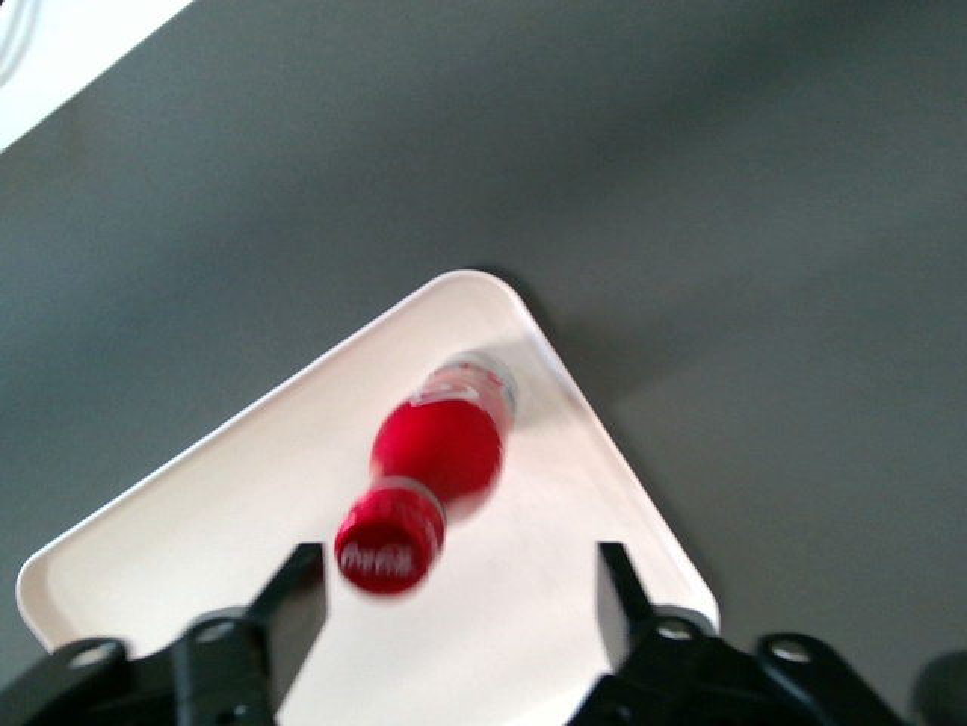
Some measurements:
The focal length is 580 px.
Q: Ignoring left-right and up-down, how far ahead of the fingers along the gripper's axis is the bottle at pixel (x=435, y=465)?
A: ~41 mm
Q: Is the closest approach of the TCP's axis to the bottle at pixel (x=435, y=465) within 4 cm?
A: yes
